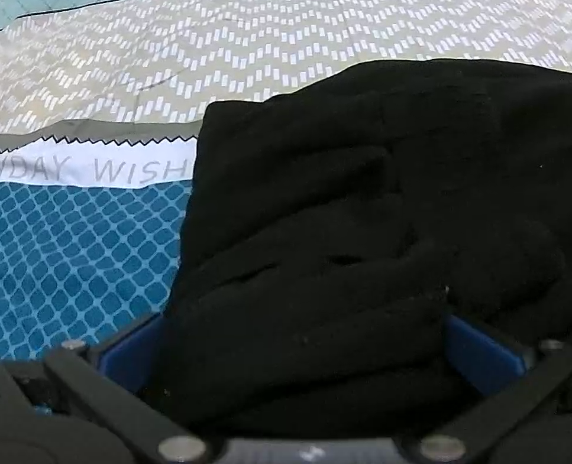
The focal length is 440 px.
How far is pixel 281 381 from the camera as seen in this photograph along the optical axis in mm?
133

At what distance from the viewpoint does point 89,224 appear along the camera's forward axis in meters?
0.239

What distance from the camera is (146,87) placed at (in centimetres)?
31.4

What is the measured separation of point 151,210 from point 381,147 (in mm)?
133

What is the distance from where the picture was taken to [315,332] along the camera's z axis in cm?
14.0

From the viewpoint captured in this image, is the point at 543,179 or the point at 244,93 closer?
the point at 543,179

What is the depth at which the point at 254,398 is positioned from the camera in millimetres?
134

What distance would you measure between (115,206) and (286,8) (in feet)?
0.868

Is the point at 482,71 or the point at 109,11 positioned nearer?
the point at 482,71

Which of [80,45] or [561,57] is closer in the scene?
[561,57]

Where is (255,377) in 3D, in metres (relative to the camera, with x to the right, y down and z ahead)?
(-0.010, 0.046, 0.134)

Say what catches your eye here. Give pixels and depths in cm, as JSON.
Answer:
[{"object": "bedspread", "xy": [23, 264], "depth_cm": 22.2}, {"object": "black pants", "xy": [449, 187], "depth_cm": 18.7}]

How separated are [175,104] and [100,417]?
27.2cm

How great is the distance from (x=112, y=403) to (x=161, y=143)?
23.1cm

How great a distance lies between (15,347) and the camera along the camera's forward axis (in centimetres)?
19.0

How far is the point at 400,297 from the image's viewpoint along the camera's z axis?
0.145 m

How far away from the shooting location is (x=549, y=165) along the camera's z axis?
20.8 cm

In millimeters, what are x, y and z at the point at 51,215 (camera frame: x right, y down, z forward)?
(-144, -9, 243)
